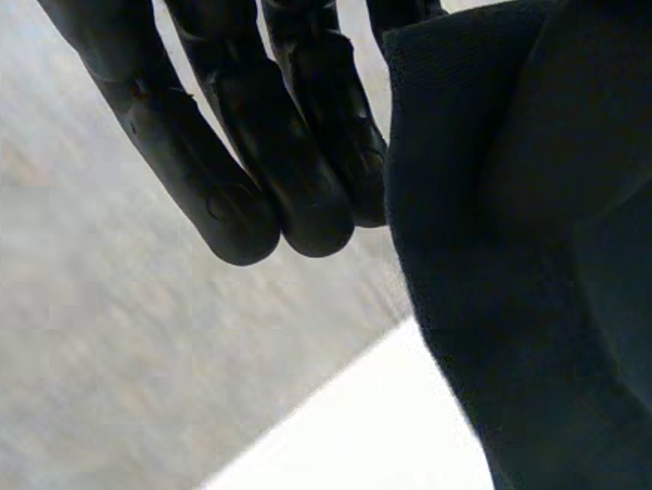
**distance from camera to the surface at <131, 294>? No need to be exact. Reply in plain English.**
The surface at <131, 294> sits 67 cm from the camera.

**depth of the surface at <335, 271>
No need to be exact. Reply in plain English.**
Along the camera's viewing axis, the surface at <335, 271> is 74 cm out.

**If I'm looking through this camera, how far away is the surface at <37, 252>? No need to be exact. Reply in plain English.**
In this image, the depth of the surface at <37, 252> is roughly 63 cm.

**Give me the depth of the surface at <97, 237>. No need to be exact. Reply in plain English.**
The z-distance from the camera to the surface at <97, 237> is 65 cm.

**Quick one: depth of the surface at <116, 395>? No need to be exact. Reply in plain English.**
Along the camera's viewing axis, the surface at <116, 395> is 68 cm out.

